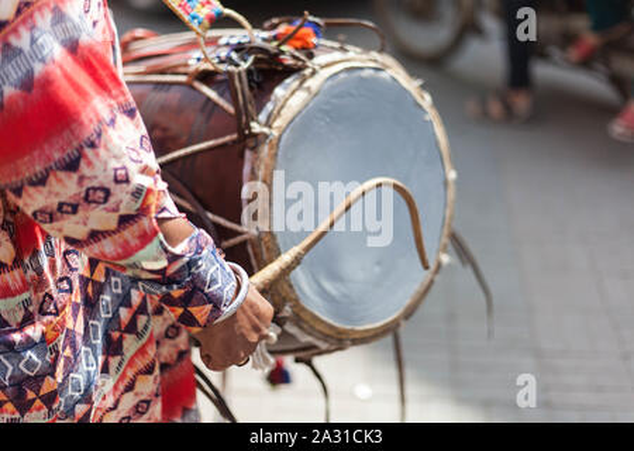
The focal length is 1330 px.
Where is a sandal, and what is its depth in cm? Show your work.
Pixel: (499, 109)
Edges: (467, 106), (533, 113)
Apparent span = √((533 - 467)² + (113 - 106)²) = 66 px
Physical span ≈ 18.5 cm
Distance = focal length × physical span / apparent span = 1330 × 18.5 / 66 = 372.8 cm
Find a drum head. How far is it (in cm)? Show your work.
Pixel: (358, 152)
Edges: (358, 338), (361, 65)
Apparent span = √((361 - 358)² + (338 - 65)²) = 273 px
Physical span ≈ 36.2 cm
Distance = focal length × physical span / apparent span = 1330 × 36.2 / 273 = 176.4 cm
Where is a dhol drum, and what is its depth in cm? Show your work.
Pixel: (300, 165)
Edges: (145, 33), (424, 295)
Apparent span = √((424 - 145)² + (295 - 33)²) = 383 px
Physical span ≈ 50.0 cm
Distance = focal length × physical span / apparent span = 1330 × 50.0 / 383 = 173.6 cm
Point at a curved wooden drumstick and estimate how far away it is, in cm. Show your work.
Pixel: (327, 226)
Edges: (251, 278), (414, 200)
Apparent span = √((414 - 251)² + (278 - 200)²) = 181 px
Physical span ≈ 21.3 cm
Distance = focal length × physical span / apparent span = 1330 × 21.3 / 181 = 156.5 cm
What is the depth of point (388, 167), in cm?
178.6
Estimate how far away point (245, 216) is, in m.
1.68
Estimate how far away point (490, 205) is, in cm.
317.2
